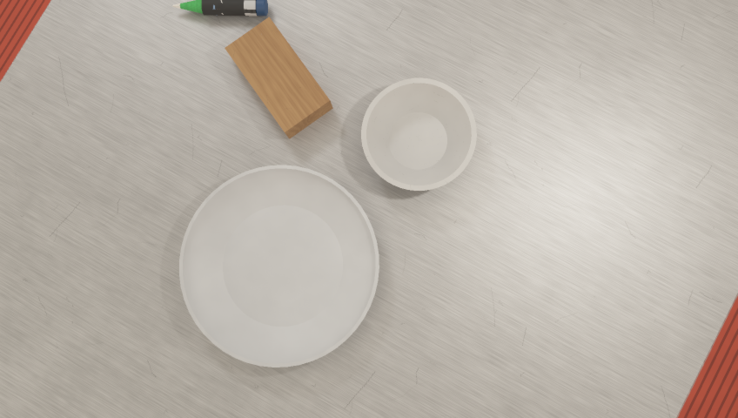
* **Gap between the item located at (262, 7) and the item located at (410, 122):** 14.6cm
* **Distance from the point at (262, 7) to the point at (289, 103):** 10.6cm
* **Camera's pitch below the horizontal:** 82 degrees
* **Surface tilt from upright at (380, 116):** 36 degrees
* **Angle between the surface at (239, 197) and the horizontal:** 31 degrees
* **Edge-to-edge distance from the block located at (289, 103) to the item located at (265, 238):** 3.1cm
